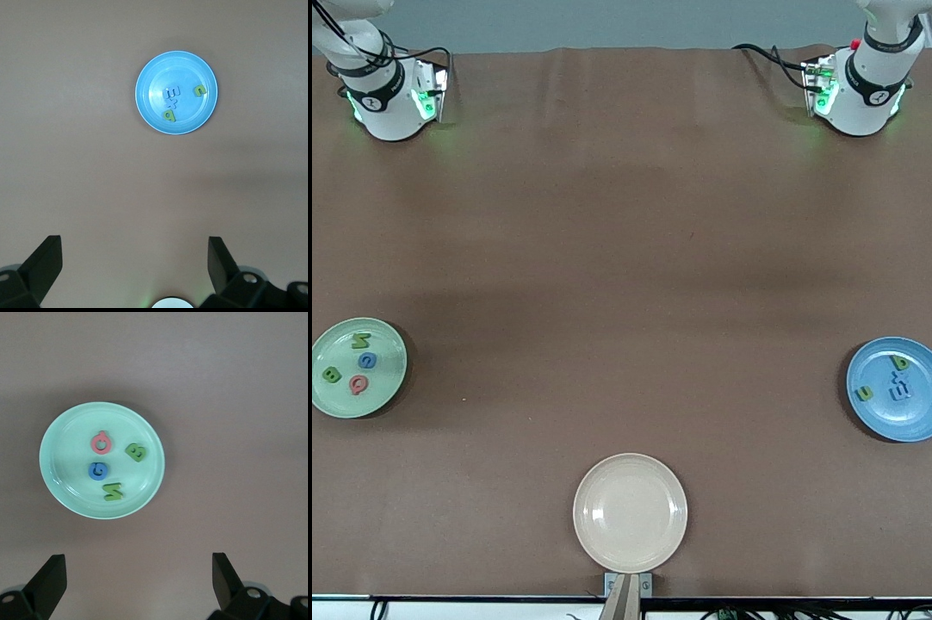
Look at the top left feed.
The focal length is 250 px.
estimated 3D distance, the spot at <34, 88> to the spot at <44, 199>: 309 mm
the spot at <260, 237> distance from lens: 676 mm
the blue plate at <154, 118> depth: 636 mm
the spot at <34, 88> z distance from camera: 657 mm
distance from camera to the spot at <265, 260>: 685 mm
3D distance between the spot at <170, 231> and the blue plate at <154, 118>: 316 mm
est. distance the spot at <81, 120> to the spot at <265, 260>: 630 mm
